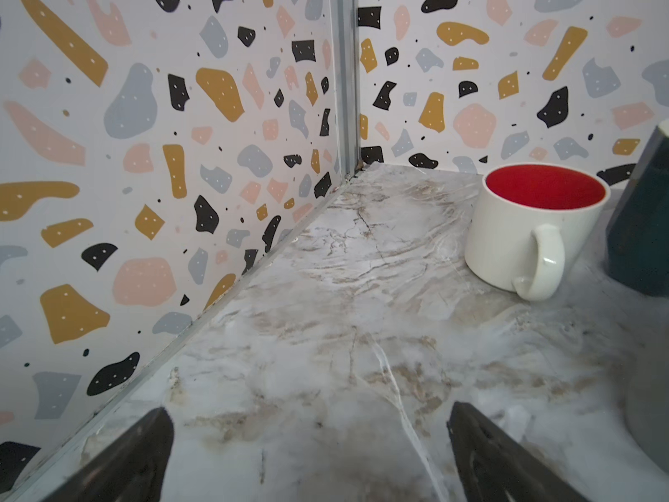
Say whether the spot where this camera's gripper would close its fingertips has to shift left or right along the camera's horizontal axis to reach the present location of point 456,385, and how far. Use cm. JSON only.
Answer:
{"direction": "right", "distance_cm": 9.3}

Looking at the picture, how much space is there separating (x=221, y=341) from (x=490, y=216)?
252mm

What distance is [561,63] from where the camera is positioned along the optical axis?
378mm

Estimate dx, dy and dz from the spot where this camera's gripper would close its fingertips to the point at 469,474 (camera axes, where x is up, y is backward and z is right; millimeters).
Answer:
(-6, 8, 48)

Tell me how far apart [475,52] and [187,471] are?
0.534 metres

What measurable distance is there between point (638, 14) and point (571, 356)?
1.174ft

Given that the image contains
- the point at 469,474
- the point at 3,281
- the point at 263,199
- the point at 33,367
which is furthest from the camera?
the point at 263,199

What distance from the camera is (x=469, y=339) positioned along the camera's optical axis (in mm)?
231

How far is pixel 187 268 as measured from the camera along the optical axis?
0.309 metres

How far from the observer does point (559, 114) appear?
0.404 m

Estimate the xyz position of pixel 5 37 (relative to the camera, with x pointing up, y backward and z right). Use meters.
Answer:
(0.129, -0.170, -0.212)

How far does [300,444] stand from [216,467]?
0.180ft

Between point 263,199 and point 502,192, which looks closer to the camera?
point 502,192

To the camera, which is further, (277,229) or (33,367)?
(277,229)

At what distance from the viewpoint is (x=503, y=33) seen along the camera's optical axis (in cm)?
38.7

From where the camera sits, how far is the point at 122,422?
0.193 metres

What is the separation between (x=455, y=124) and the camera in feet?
1.522

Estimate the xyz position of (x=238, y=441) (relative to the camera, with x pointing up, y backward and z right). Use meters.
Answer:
(-0.120, -0.180, -0.065)

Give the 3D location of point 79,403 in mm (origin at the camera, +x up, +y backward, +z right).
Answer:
(-131, -233, -234)

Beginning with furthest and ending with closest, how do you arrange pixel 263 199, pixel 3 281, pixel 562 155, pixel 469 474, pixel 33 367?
pixel 562 155, pixel 263 199, pixel 33 367, pixel 3 281, pixel 469 474

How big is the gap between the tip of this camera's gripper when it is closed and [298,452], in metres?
0.106

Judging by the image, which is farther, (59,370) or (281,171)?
(281,171)

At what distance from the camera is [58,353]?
215 millimetres

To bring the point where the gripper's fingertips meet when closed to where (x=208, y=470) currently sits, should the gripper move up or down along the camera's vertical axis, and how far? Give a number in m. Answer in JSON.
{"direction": "down", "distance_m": 0.076}

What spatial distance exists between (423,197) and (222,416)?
0.352 metres

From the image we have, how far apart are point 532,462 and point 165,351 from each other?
33.4 cm

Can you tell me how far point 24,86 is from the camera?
0.179 m
